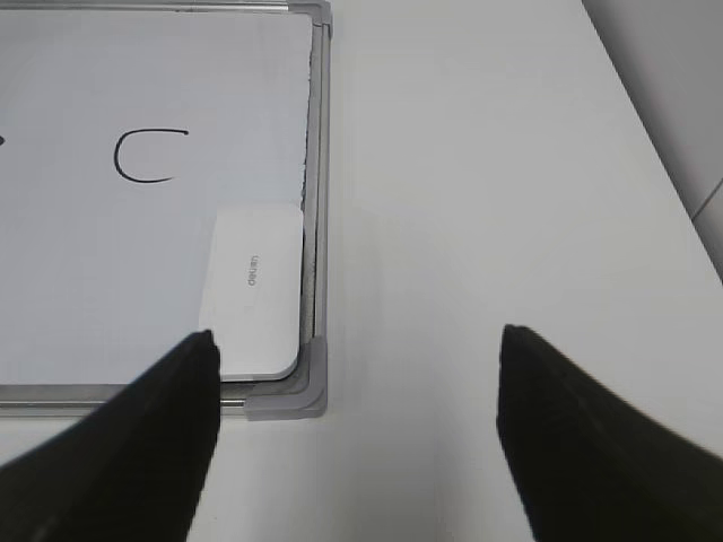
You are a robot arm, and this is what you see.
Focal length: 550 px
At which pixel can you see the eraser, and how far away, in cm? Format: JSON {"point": [254, 288], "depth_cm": 35}
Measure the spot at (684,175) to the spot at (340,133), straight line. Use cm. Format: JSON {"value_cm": 30}
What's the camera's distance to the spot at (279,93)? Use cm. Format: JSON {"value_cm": 51}
